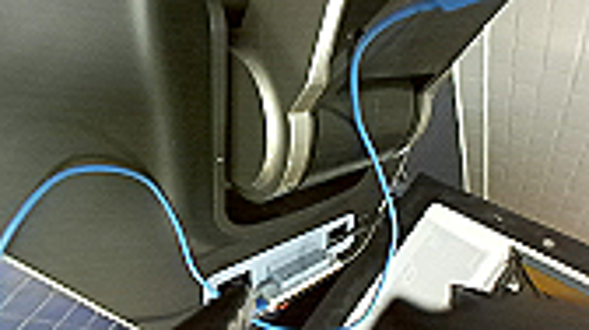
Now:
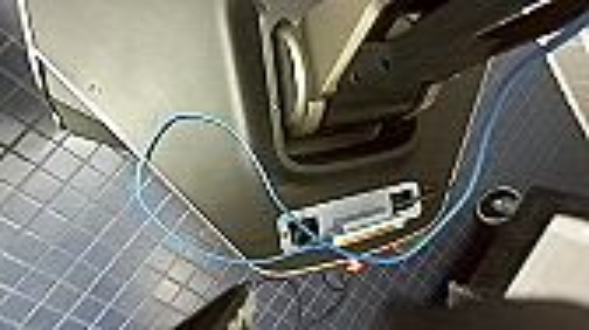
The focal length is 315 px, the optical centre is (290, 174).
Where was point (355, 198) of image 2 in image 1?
[293, 242]
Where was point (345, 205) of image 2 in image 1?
[282, 252]
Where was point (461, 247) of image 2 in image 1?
hidden
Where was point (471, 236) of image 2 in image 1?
hidden
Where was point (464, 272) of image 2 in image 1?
hidden
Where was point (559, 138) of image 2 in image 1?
[440, 123]
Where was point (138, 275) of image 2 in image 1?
out of view
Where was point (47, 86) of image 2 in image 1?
out of view
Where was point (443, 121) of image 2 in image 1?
hidden
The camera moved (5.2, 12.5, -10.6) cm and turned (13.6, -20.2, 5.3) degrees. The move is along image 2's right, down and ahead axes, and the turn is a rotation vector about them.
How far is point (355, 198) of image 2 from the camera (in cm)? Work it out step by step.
Same point in image 1: (293, 242)
Lens distortion: small
Corrected for the turn = (293, 242) rotated by (-13.6, 20.2, -5.3) degrees = (427, 329)
Disparity in y = 329 - 198 = 131 px
Pixels from centre = 329 - 174 = 155 px
Depth = (focal length * move down - pixels from centre * move ahead) / disparity = (315 * 12.5 - 155 * (-10.6)) / 131 = (3937.5 - (-1643)) / 131 = 5580.5 / 131 = 42.6 cm
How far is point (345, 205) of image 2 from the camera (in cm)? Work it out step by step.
Same point in image 1: (282, 252)
Lens distortion: small
Corrected for the turn = (282, 252) rotated by (-13.6, 20.2, -5.3) degrees = (415, 342)
Disparity in y = 342 - 205 = 137 px
Pixels from centre = 342 - 174 = 168 px
Depth = (focal length * move down - pixels from centre * move ahead) / disparity = (315 * 12.5 - 168 * (-10.6)) / 137 = (3937.5 - (-1780.8)) / 137 = 5718.3 / 137 = 41.7 cm
